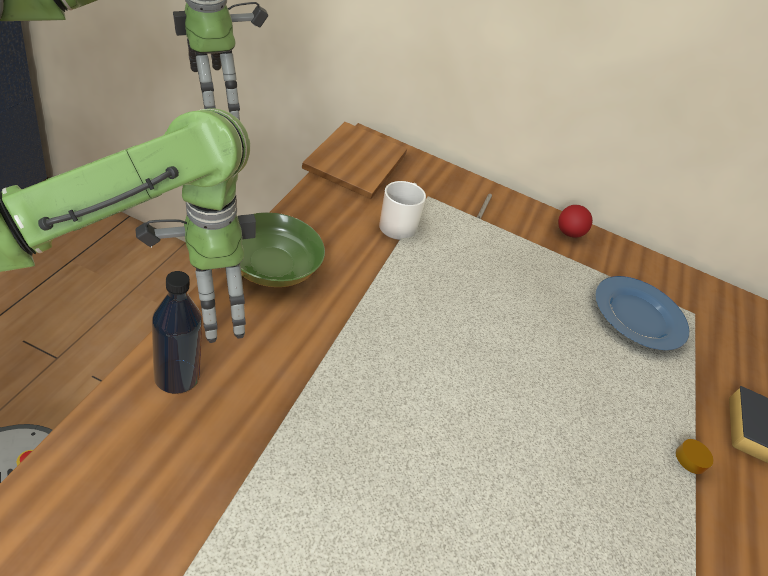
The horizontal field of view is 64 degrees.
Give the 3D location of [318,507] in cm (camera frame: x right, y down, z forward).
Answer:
(-9.1, 30.6, 86.0)

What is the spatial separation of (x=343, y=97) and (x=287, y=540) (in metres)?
1.203

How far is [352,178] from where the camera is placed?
1423mm

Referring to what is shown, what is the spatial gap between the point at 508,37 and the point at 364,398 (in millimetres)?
919

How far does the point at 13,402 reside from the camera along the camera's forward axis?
1.682m

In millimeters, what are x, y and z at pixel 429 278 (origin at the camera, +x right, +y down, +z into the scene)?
(92, -19, 1253)

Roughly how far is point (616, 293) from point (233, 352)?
32.74 inches

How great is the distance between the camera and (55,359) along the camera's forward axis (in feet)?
5.917

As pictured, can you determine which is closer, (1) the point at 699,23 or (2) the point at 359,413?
(2) the point at 359,413

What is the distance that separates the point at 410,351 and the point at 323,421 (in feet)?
0.730

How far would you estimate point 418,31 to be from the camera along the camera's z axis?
148.8cm

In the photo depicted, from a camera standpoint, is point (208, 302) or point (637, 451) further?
point (637, 451)

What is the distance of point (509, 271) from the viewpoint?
133.1 centimetres

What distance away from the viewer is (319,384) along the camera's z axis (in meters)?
1.006

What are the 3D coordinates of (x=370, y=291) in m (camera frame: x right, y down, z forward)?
(-0.026, 0.007, 1.186)

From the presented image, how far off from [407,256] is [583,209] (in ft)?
1.546

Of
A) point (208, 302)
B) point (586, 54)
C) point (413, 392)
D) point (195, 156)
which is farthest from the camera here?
point (586, 54)

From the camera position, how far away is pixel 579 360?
3.903 ft

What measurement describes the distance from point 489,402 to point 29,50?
1.876 meters

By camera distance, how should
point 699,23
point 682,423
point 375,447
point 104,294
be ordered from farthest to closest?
point 104,294
point 699,23
point 682,423
point 375,447

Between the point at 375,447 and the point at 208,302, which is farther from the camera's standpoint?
the point at 375,447

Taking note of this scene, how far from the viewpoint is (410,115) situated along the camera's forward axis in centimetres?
162.8

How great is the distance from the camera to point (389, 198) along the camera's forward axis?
1.271m
